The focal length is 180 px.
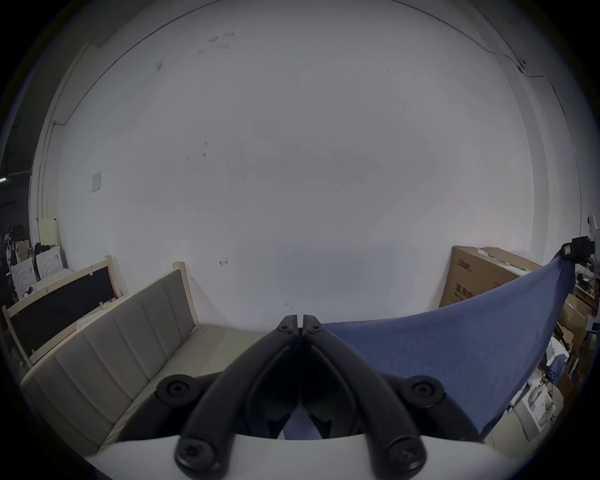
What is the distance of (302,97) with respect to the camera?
66.0cm

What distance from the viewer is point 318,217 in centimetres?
77.8

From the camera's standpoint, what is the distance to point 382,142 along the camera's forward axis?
68.7 cm

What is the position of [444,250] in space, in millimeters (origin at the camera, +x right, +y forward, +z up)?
(796, 773, -56)

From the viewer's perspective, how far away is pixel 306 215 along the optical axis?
0.778m

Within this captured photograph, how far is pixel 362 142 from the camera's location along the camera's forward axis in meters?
0.695

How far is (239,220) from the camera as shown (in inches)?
31.38

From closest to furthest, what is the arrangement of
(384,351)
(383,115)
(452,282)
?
1. (384,351)
2. (383,115)
3. (452,282)

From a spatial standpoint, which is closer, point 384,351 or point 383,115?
point 384,351

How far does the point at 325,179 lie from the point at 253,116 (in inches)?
18.24

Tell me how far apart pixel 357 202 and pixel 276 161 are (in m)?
0.402

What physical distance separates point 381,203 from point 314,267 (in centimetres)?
43.3

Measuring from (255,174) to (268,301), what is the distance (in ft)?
2.056

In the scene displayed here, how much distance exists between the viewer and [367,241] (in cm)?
78.8

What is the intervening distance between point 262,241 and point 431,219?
0.856m

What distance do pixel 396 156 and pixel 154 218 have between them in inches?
53.22

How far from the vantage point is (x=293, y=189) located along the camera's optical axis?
0.757 metres

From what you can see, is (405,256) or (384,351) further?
(405,256)

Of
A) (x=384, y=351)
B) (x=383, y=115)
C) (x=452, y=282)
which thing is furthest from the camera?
(x=452, y=282)

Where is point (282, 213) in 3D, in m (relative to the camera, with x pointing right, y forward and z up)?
(-0.082, 0.782, 0.120)

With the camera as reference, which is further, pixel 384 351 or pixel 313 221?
pixel 313 221

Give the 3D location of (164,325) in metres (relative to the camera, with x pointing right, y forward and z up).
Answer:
(-0.645, 0.614, -0.403)

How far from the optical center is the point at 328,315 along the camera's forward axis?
2.856ft
